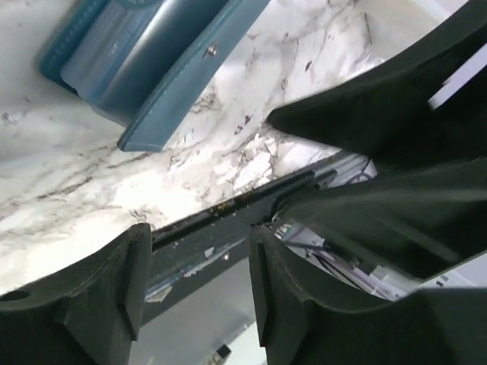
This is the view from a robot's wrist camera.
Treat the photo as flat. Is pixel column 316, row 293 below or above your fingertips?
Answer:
below
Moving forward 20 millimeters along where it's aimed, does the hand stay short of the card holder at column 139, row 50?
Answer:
yes
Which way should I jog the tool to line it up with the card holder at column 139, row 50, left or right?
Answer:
left
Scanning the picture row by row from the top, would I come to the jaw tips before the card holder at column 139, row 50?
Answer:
no
